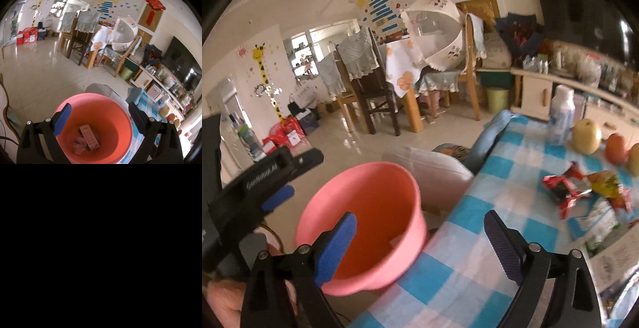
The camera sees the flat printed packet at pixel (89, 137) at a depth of 11.4 inches.
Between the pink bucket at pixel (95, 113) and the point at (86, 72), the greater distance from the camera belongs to the point at (86, 72).
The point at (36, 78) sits 29.7 inches from the camera.
